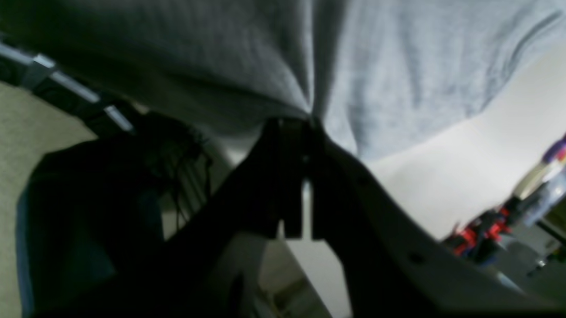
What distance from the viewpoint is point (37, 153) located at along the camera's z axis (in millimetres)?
784

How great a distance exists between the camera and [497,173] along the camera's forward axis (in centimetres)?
48.0

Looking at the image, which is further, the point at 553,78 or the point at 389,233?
the point at 553,78

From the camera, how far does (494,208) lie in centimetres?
66.7

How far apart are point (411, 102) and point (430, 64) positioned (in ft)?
0.087

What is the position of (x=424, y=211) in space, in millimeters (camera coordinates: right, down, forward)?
(202, 76, 392)

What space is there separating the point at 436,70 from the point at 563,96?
1.379ft

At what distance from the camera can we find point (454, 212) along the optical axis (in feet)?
1.567

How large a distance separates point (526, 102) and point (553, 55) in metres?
0.066

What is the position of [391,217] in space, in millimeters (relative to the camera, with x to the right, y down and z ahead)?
(25, 14, 65)

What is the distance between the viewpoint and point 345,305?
44.1 cm

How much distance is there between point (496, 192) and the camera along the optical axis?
1.846 feet

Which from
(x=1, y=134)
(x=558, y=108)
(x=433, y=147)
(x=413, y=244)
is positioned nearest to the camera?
(x=413, y=244)

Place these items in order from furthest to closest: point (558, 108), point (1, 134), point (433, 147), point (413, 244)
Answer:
point (1, 134), point (558, 108), point (433, 147), point (413, 244)

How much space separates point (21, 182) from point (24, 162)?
0.064 meters

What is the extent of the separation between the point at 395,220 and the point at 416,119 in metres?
0.166

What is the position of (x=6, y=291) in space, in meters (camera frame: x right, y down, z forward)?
(-0.878, 0.424, 0.955)

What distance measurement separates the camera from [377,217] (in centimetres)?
6.5

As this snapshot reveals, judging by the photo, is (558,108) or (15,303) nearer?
(558,108)

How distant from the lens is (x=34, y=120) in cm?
74.1

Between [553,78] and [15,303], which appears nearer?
[553,78]

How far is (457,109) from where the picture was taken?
9.19 inches

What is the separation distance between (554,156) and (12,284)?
157.0 cm
